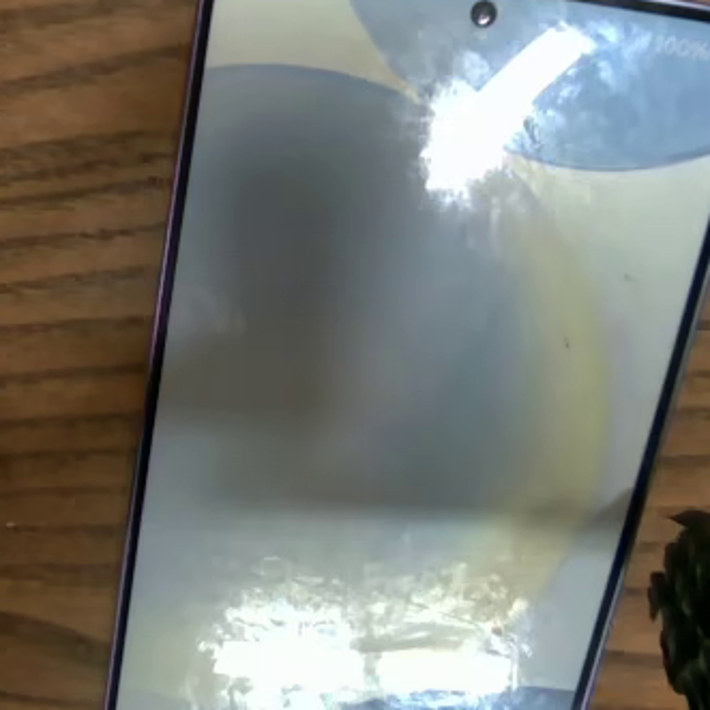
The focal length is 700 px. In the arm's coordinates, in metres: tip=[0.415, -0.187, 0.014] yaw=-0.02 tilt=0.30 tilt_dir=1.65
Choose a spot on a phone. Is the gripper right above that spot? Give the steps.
Phone: pixel (430, 346)
Spot straight below the gripper: (279, 528)
Offset right in the image ≈ 0.021 m
Offset up in the image ≈ 0.030 m
Image right, in the arm's axes = (cos(yaw), sin(yaw)) = (cos(-0.02), sin(-0.02)) = (1.000, -0.020)
Image up, in the arm's axes = (-sin(yaw), cos(yaw)) = (0.020, 1.000)
Move = offset right × image right + offset up × image up = 0.021 × (1.000, -0.020) + 0.030 × (0.020, 1.000) = (0.022, 0.030) m
Target = tip + move = (0.415, -0.187) + (0.022, 0.030) = (0.437, -0.157) m
Distance to move = √(0.022² + 0.030²) = 0.037 m
Lined up (within 0.02 m)? 0.037 ≥ 0.02, so no
